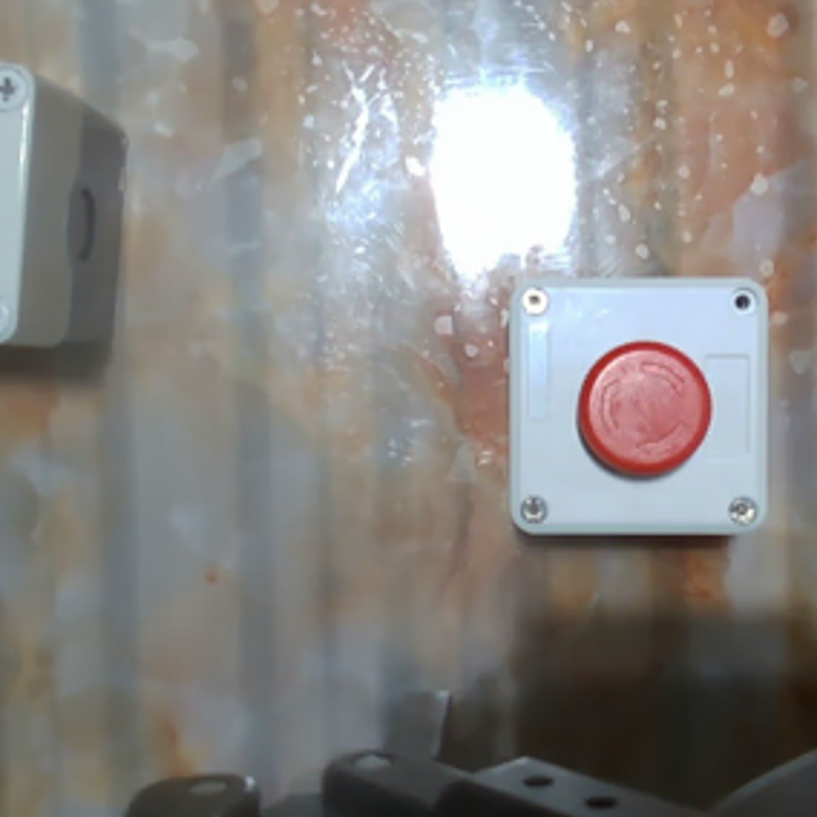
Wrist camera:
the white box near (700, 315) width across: 2.8 inches
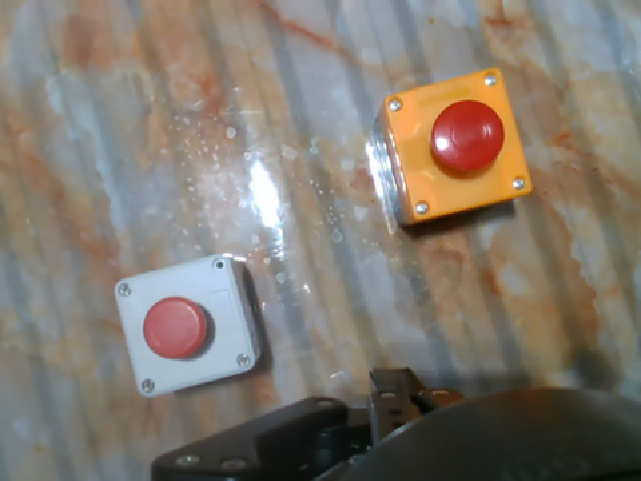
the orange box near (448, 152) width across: 3.8 inches
